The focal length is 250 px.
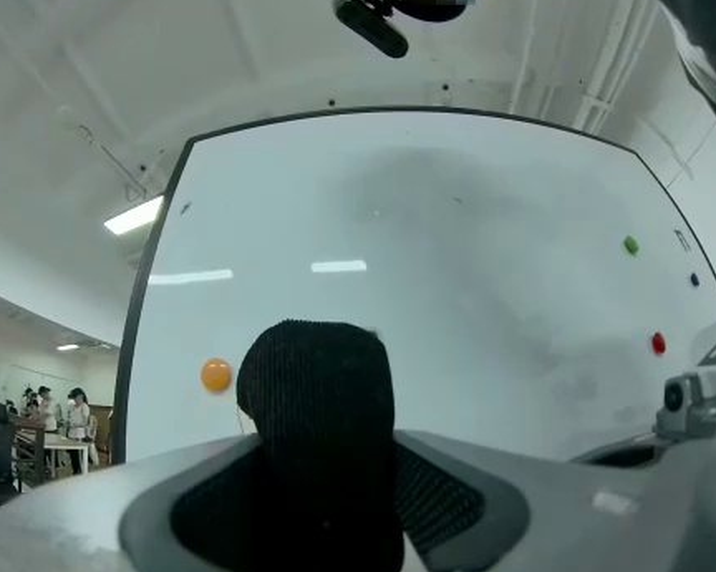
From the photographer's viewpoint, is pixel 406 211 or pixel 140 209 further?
pixel 140 209

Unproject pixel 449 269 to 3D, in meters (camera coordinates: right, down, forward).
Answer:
(0.100, -0.018, 0.270)

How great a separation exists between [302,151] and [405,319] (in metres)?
0.300

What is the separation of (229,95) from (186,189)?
2.677m

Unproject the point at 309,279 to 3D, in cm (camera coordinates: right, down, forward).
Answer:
(-5.1, -0.7, 25.8)

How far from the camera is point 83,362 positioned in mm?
2413

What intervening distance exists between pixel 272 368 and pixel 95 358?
4.836 metres

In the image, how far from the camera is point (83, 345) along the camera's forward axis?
256.0cm

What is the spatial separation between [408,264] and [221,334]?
211mm

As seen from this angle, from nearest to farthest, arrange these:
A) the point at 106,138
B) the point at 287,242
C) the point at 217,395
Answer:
1. the point at 217,395
2. the point at 287,242
3. the point at 106,138

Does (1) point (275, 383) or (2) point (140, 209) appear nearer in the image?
(1) point (275, 383)

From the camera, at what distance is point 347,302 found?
0.813ft

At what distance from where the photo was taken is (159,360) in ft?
0.683

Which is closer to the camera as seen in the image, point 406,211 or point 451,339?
point 451,339

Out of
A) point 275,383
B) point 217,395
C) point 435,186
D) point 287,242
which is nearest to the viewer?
point 275,383

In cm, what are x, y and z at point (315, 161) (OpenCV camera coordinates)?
(-5.8, -18.6, 34.9)

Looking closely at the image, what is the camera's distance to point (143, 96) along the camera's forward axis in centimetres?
168.7

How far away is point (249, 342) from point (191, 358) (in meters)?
0.067

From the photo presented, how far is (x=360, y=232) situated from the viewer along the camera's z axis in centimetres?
28.8

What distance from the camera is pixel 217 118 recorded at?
2194mm

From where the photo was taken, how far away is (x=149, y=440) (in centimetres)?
17.0

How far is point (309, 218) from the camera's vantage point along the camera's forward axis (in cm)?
29.7
